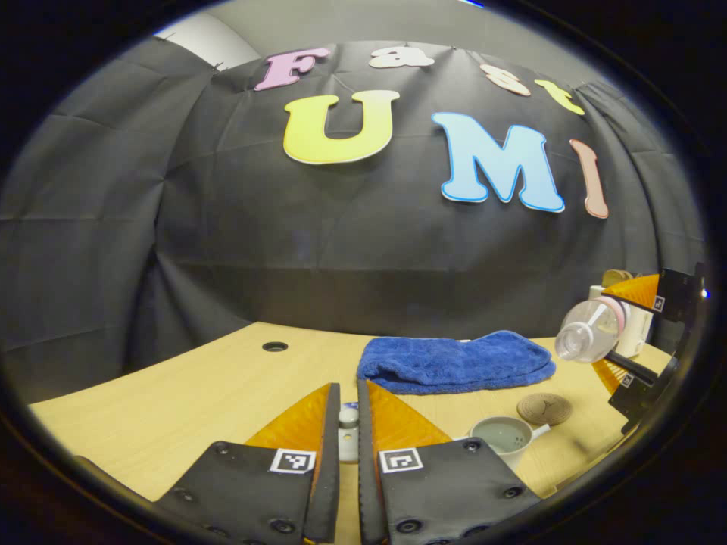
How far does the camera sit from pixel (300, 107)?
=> Around 23.0 in.
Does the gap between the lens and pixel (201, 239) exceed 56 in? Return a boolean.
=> False
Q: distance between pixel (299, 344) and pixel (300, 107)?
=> Around 31.2 in.
